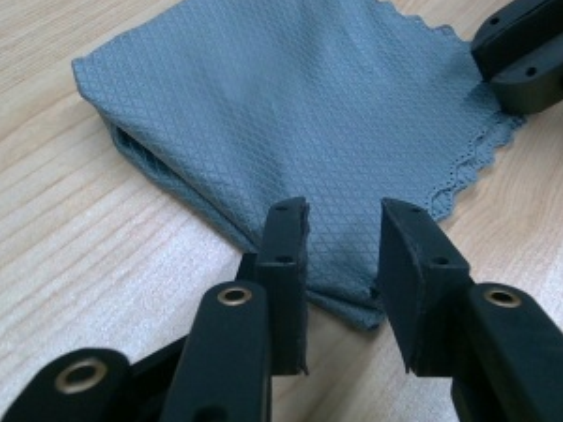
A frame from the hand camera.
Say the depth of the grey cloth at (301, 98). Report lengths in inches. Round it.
6in
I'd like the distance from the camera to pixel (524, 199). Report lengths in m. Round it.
0.13m
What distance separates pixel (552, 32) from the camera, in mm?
128mm
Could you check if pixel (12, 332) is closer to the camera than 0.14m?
yes
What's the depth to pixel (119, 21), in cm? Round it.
17cm
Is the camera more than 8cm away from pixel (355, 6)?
yes
